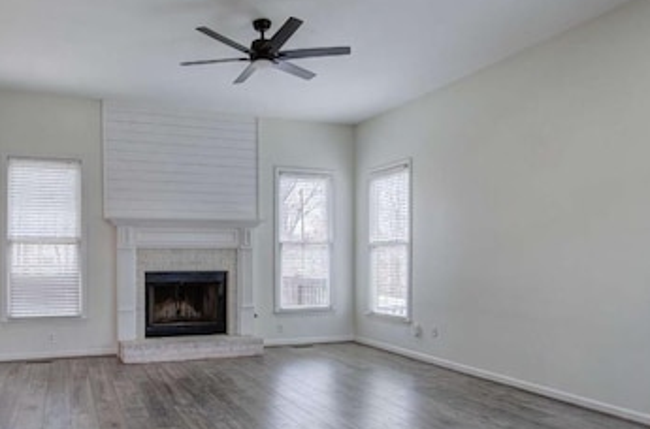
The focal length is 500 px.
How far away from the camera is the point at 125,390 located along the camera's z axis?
407cm

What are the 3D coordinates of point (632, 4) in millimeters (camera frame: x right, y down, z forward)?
(2118, -1463, 4208)

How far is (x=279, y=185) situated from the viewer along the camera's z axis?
669 cm

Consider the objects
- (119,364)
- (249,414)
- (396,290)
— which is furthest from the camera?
(396,290)

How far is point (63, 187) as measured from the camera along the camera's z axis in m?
5.37

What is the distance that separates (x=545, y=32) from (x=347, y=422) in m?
3.52

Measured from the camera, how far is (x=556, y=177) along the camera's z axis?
15.2 feet

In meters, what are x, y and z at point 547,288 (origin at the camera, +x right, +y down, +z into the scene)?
(1.83, 0.66, 4.62)

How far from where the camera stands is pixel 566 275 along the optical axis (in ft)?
14.7

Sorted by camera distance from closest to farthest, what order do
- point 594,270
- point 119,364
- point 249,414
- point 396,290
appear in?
point 249,414
point 594,270
point 119,364
point 396,290

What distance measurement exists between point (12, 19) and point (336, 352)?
4.76 meters

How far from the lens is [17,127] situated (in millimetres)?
5162

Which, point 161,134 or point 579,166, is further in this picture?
point 161,134

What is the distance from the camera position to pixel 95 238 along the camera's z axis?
5.49 meters

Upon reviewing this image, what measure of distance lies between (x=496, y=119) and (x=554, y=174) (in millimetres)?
851

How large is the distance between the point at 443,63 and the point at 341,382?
10.4 feet

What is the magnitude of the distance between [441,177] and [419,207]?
0.46 meters

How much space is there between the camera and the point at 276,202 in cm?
664

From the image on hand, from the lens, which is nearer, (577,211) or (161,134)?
(577,211)

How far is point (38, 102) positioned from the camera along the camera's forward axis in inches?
209

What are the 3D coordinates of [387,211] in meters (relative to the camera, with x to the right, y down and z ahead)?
(0.72, -0.01, 6.60)

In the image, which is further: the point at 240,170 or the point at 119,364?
the point at 240,170

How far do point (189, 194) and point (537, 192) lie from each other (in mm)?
3694
